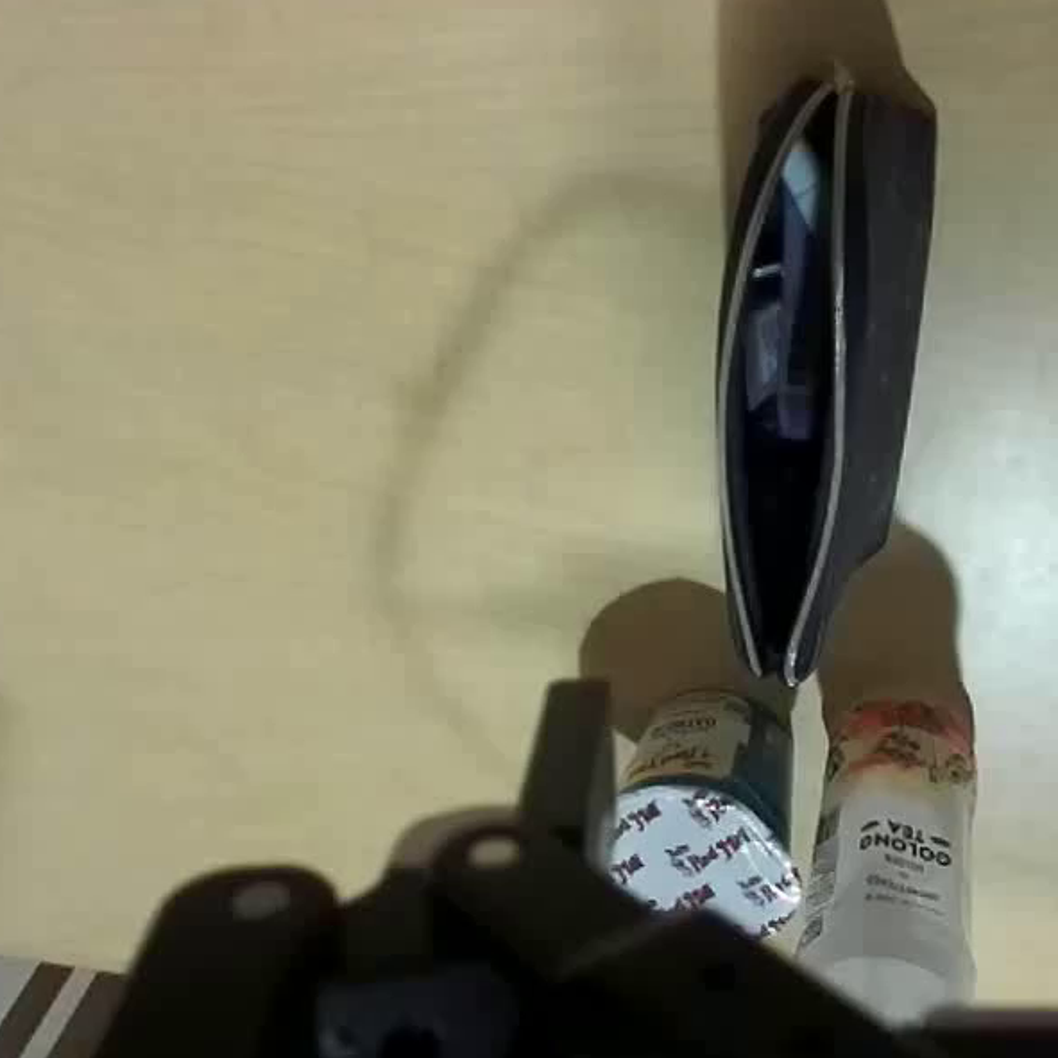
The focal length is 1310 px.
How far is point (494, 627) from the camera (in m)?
0.603
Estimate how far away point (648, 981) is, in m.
0.091
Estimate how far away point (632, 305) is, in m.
0.505
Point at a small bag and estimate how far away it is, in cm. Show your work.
Pixel: (835, 204)
Endpoints: (777, 675), (848, 78)
Span in the image = √((848 − 777)² + (675 − 78)²) = 601 px
True span ≈ 19.1 cm
Depth = focal length × true span / span in the image = 1310 × 19.1 / 601 = 41.6 cm
